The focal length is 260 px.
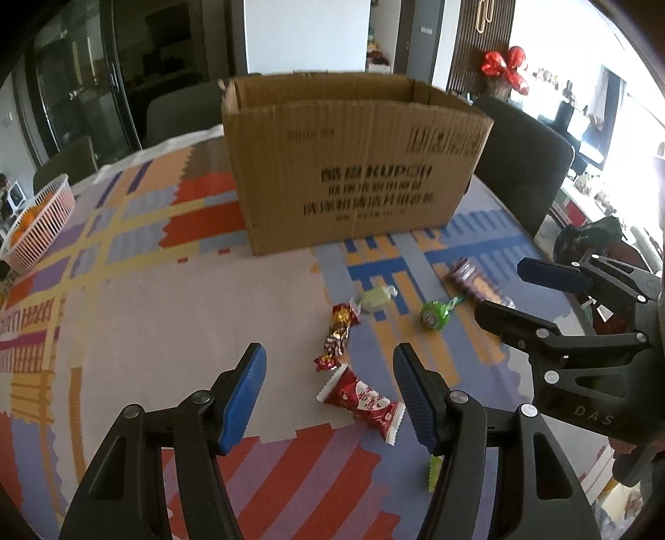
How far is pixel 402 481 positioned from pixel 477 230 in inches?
11.64

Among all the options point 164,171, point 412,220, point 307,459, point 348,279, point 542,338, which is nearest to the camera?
point 542,338

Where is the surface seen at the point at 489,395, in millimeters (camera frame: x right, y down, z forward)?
(138, 97, 173)

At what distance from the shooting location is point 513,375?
182 millimetres

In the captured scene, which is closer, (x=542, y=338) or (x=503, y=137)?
(x=542, y=338)

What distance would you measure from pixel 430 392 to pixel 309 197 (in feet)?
0.565

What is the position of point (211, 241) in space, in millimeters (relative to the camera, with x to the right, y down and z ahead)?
(-132, -46, 262)

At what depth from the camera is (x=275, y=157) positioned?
0.532 feet

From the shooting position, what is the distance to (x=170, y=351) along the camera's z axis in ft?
0.617

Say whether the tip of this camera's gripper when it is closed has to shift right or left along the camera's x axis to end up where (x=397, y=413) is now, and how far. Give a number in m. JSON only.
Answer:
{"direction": "right", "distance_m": 0.050}

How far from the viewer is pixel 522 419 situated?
0.055m

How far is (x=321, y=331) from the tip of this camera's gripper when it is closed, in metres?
0.077

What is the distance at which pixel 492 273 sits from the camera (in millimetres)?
249

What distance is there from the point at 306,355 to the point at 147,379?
147 millimetres

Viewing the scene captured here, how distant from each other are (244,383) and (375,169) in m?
0.181

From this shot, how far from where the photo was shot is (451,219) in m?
0.297

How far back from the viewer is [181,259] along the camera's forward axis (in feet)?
0.810

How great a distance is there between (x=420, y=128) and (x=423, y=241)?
0.134 metres

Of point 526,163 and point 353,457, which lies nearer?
point 353,457

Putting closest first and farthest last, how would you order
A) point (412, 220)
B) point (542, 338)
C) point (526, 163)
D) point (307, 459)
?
point (542, 338)
point (307, 459)
point (412, 220)
point (526, 163)

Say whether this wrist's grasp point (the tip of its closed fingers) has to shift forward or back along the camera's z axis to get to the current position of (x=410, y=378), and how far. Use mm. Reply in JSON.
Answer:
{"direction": "back", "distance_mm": 40}

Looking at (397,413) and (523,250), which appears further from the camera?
(523,250)

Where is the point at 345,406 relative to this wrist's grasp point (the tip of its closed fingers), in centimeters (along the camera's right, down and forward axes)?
(1.1, 5.1, 3.0)

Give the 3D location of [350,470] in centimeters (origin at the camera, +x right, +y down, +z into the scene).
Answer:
(1.5, 13.2, 14.4)

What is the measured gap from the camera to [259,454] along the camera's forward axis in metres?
0.148

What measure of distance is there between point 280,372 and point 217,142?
0.467 m

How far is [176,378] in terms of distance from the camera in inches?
6.89
